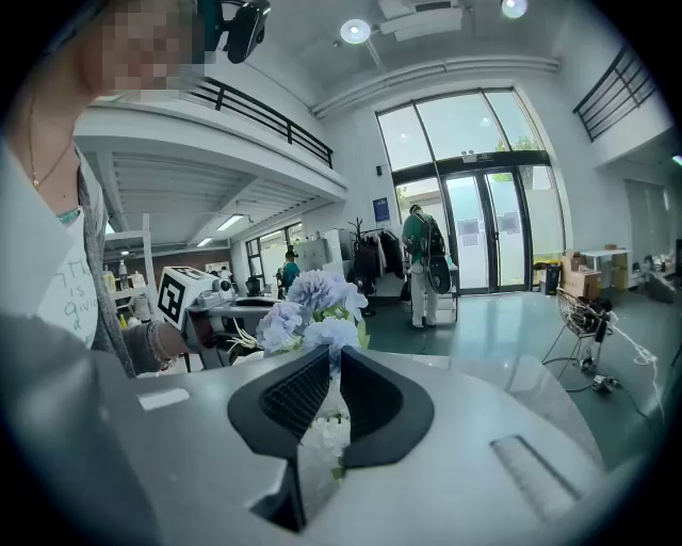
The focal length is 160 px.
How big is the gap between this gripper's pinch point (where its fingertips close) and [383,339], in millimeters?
2108

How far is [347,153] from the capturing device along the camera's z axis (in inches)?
125.33

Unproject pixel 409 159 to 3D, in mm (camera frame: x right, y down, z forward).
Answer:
(1471, -2238, 2790)

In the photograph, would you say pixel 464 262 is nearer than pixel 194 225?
Yes

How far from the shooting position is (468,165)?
7.358 ft

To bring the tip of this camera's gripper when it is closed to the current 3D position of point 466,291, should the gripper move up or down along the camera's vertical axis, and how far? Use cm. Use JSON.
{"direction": "down", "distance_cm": 40.1}

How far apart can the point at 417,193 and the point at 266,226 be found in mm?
4051

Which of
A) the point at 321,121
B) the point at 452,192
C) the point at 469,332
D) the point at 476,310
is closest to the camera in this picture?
the point at 469,332

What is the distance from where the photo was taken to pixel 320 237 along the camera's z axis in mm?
3475

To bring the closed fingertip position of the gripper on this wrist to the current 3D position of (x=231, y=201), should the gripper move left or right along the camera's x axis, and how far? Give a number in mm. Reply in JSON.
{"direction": "left", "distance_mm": 1827}

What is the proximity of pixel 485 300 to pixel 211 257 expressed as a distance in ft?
24.40

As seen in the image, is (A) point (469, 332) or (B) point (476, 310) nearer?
(A) point (469, 332)

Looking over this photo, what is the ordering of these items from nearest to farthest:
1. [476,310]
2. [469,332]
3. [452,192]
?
[469,332]
[476,310]
[452,192]

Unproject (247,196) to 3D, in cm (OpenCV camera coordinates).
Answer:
(-176.8, -140.3, 277.4)

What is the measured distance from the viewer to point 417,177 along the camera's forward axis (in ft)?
9.15

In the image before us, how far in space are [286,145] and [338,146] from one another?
1.97 m

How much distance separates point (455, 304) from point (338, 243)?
2332mm

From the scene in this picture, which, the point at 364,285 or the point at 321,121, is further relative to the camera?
the point at 321,121

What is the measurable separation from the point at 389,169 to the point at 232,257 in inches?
217.96

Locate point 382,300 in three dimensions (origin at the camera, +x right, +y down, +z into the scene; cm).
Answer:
(91.0, 66.0, 324.7)

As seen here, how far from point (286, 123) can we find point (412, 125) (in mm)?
2591

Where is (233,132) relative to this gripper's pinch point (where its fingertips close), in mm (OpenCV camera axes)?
(-1110, -1508, 1133)

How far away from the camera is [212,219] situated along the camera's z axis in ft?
9.55

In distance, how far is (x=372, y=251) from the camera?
2.56m

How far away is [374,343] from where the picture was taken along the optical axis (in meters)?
1.89

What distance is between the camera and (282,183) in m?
2.66

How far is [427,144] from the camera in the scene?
2.53 m
